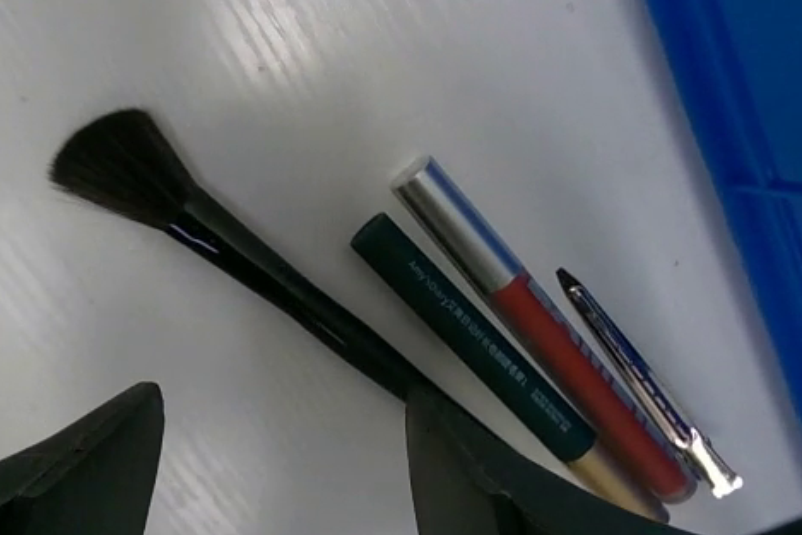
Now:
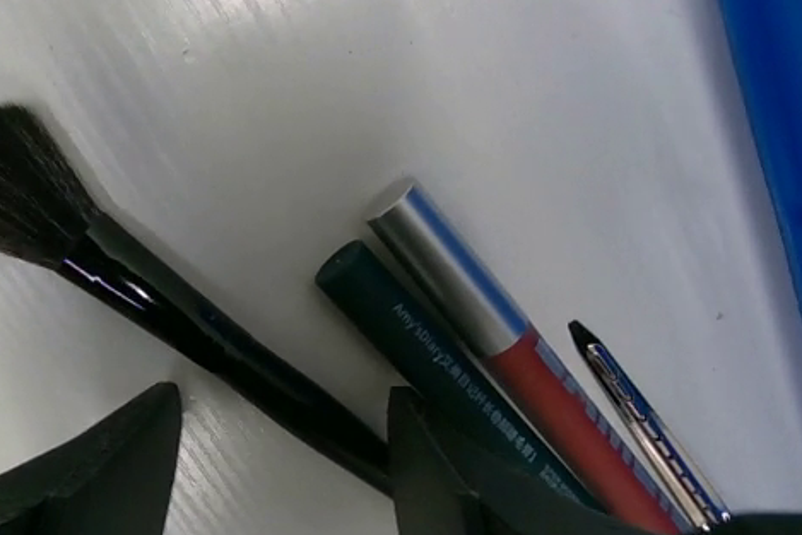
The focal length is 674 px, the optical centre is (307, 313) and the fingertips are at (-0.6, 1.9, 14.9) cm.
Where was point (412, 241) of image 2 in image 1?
[429, 204]
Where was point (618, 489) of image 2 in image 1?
[598, 403]
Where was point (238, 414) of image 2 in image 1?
[299, 347]
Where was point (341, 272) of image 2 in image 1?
[369, 237]
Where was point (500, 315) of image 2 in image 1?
[498, 259]
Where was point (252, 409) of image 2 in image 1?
[313, 339]
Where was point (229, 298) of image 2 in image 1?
[291, 254]
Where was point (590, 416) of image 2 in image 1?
[574, 341]
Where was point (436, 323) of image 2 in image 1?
[443, 274]
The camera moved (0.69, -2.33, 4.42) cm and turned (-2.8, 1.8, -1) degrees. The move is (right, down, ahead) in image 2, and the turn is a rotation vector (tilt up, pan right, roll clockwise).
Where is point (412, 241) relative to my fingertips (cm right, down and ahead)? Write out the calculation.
In image 1: (429, 204)
Lens distortion: small
Corrected for the turn = (429, 204) rotated by (2.8, -1.8, 1) degrees = (410, 173)
Disparity in y = 173 − 241 = -68 px
Pixels from centre = 173 − 313 = -140 px
Depth = (focal length × move down − pixels from centre × move ahead) / disparity = (674 × (-2.33) − (-140) × 4.42) / (-68) = (-1570.42 − (-618.8)) / (-68) = -951.62 / (-68) = 14.0 cm
Right of the camera = (x − centre x) × depth / focal length = (412 − 307) × 14.0 / 674 = 2.2 cm
Down from the camera = (y − centre y) × depth / focal length = (241 − 313) × 14.0 / 674 = -1.5 cm
Offset = (right, down, depth) − fingertips = (2.2, -1.5, 14.0) − (-0.6, 1.9, 14.9) = (2.8, -3.4, -0.9) cm
Between the fingers? no
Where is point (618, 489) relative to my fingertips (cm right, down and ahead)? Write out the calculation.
In image 1: (598, 403)
Lens distortion: small
Corrected for the turn = (598, 403) rotated by (2.8, -1.8, 1) degrees = (570, 374)
Disparity in y = 374 − 489 = -115 px
Pixels from centre = 374 − 313 = 61 px
Depth = (focal length × move down − pixels from centre × move ahead) / disparity = (674 × (-2.33) − 61 × 4.42) / (-115) = (-1570.42 − 269.62) / (-115) = -1840.04 / (-115) = 16.0 cm
Right of the camera = (x − centre x) × depth / focal length = (618 − 307) × 16.0 / 674 = 7.4 cm
Down from the camera = (y − centre y) × depth / focal length = (489 − 313) × 16.0 / 674 = 4.2 cm
Offset = (right, down, depth) − fingertips = (7.4, 4.2, 16.0) − (-0.6, 1.9, 14.9) = (8.0, 2.3, 1.1) cm
Between the fingers? no
